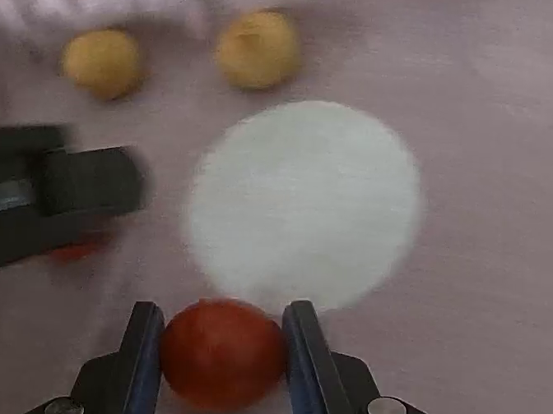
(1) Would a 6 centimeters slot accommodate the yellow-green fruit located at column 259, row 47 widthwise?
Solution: Yes.
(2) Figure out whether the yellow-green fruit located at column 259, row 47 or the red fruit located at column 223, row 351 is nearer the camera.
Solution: The red fruit.
